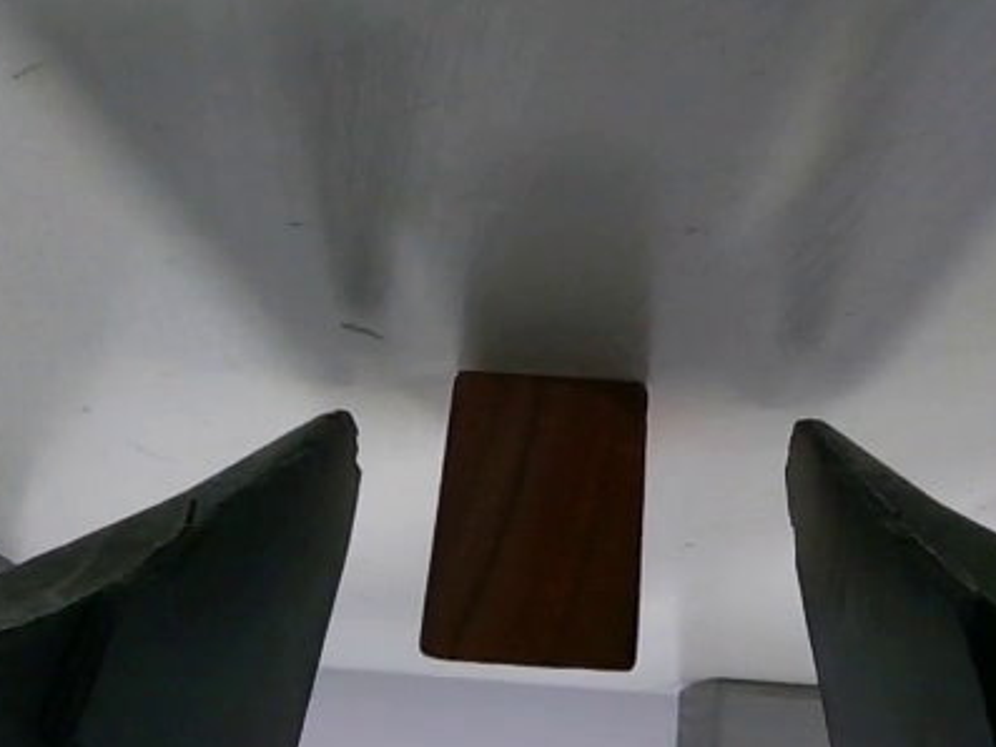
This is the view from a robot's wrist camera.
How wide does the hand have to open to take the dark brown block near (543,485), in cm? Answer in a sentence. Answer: The breadth of the dark brown block near (543,485) is about 2.9 cm.
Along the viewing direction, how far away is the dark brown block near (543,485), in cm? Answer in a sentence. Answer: The z-distance from the camera to the dark brown block near (543,485) is 14.3 cm.
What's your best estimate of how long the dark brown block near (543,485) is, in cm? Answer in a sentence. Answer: At its longest, the dark brown block near (543,485) measures roughly 4.1 cm.
